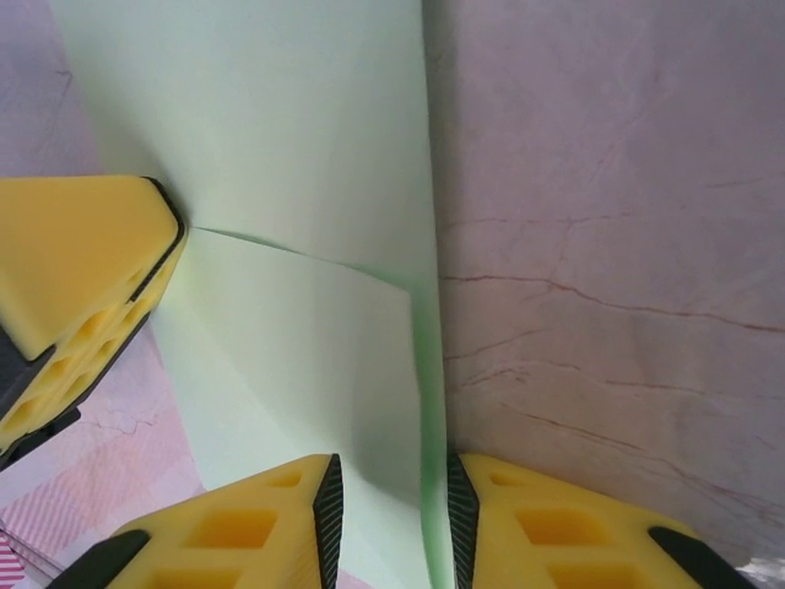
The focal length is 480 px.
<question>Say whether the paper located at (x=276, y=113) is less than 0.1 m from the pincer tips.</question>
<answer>Yep</answer>
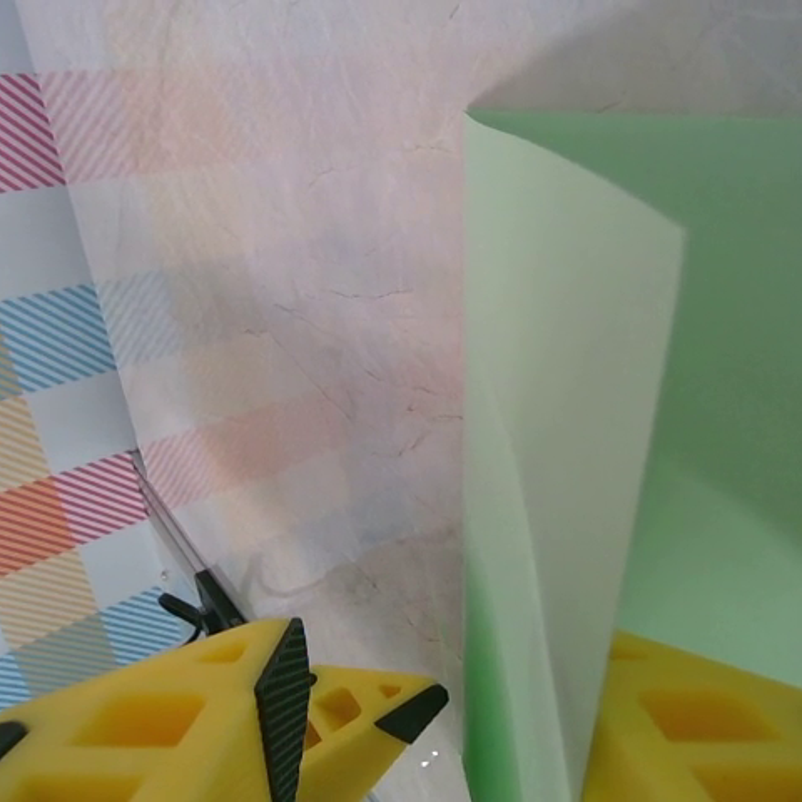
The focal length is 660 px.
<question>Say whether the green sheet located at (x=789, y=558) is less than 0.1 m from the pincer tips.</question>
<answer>Yep</answer>
